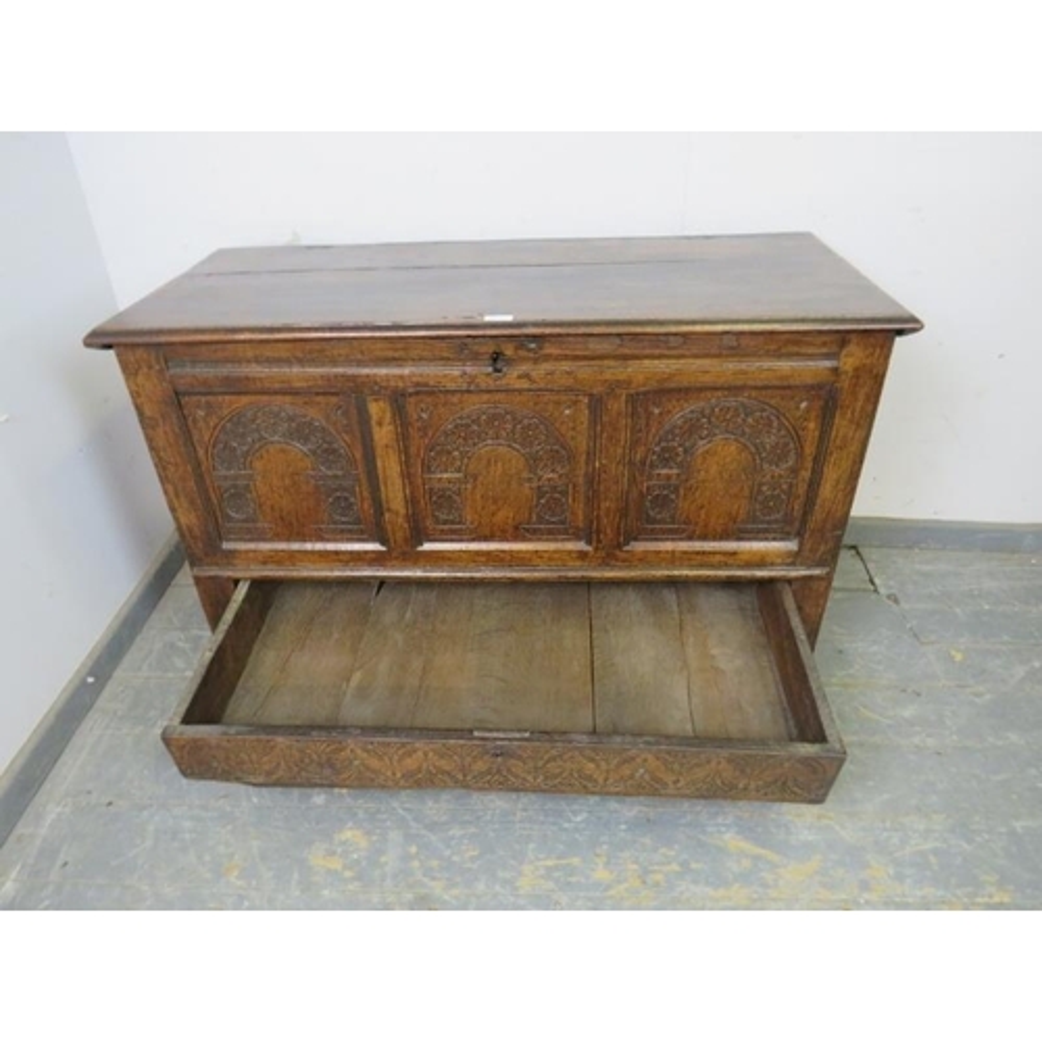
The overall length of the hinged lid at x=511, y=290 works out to 1.25 m.
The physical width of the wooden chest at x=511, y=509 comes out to 1.04 m.
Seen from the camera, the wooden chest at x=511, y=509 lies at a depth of 1.60 m.
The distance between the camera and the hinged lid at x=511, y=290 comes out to 1.55 m.
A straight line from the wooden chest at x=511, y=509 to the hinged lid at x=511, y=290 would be 0.34 m long.
